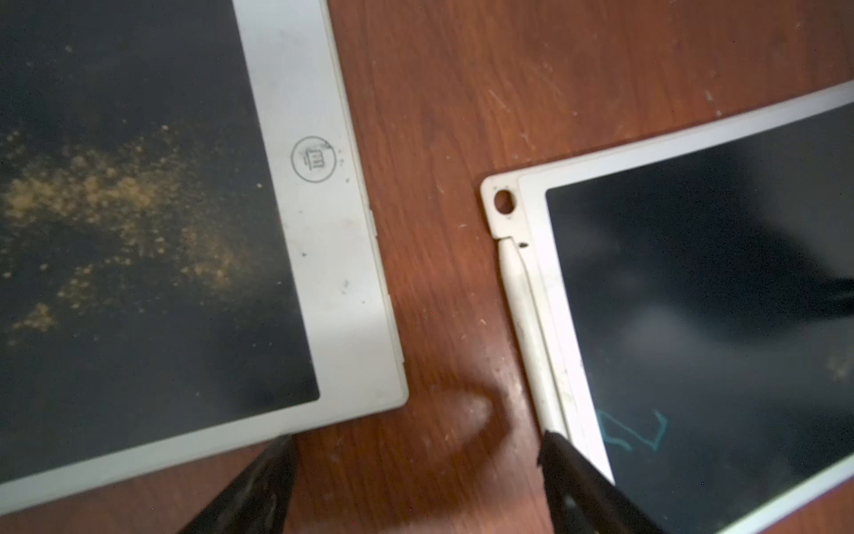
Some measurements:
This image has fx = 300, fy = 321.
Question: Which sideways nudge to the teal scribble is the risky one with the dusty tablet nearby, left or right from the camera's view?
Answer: Left

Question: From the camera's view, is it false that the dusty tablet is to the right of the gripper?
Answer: Yes

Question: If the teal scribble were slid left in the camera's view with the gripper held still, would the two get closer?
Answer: Yes

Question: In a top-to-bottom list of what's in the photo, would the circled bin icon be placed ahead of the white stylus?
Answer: Yes

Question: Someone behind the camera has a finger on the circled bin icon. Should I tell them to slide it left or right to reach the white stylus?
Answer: Right

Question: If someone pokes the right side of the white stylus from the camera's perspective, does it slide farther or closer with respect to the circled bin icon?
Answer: Closer

